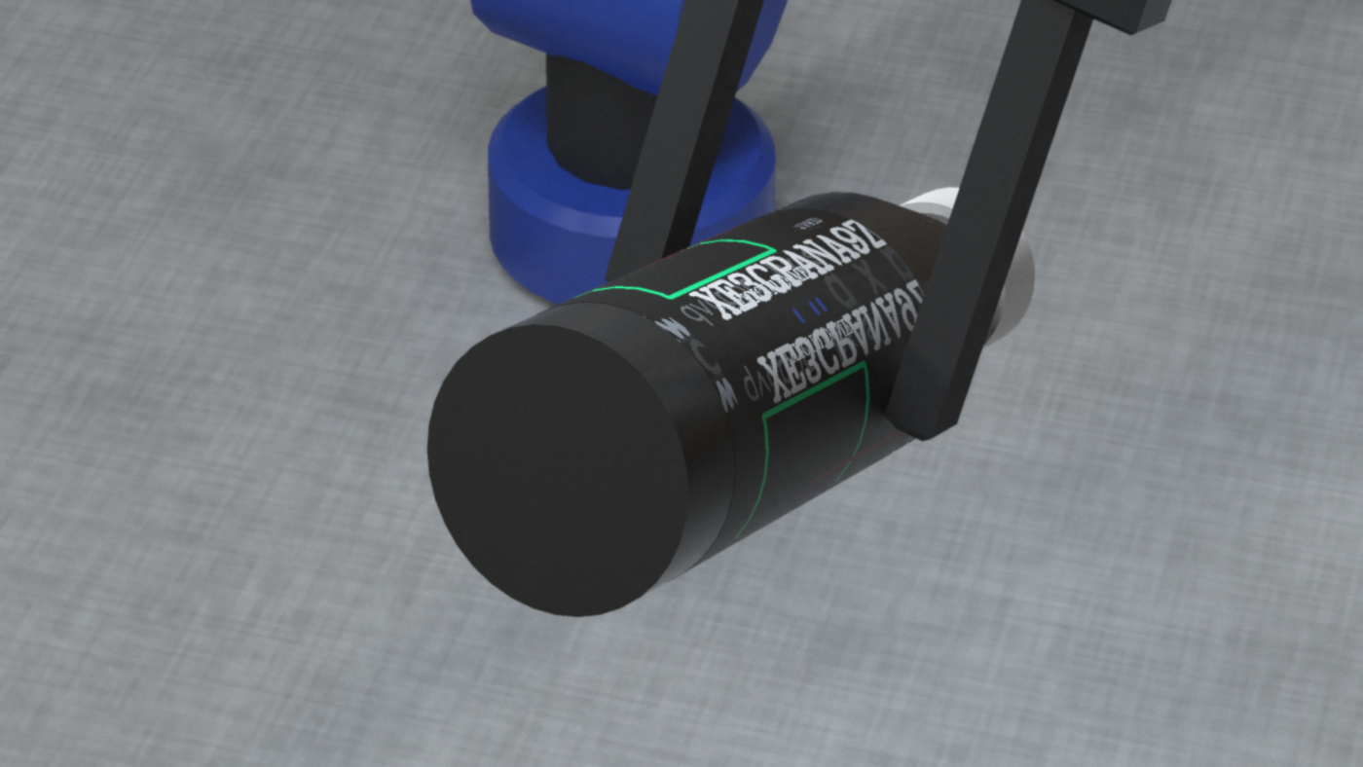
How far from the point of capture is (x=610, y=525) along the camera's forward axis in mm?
634

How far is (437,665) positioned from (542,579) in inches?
16.05

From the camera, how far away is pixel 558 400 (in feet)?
2.077

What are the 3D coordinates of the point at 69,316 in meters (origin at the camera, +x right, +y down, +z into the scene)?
(-0.170, -0.019, 1.156)

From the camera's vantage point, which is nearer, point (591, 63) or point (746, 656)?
point (746, 656)

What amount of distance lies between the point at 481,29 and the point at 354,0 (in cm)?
4.3

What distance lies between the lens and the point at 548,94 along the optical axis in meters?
1.149

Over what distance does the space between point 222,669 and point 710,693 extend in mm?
123

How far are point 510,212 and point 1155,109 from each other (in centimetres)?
21.1

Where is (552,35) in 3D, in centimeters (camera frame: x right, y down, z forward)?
(-3.5, -9.4, 111.8)

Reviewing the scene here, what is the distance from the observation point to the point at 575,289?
1150 mm

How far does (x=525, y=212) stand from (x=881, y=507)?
0.441 ft

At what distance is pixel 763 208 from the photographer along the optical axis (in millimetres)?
1159

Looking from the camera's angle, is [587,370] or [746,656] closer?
[587,370]

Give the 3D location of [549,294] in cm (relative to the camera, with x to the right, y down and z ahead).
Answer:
(-3.7, -2.5, 115.6)

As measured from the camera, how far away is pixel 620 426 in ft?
2.063

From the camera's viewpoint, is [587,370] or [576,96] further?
[576,96]

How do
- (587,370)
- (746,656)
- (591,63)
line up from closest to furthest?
(587,370) < (746,656) < (591,63)

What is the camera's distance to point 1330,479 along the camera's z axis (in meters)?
1.107

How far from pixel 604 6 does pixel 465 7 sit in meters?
0.186

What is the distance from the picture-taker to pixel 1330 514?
109.6cm

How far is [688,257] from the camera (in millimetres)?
672

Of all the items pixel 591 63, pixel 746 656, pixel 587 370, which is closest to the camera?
pixel 587 370
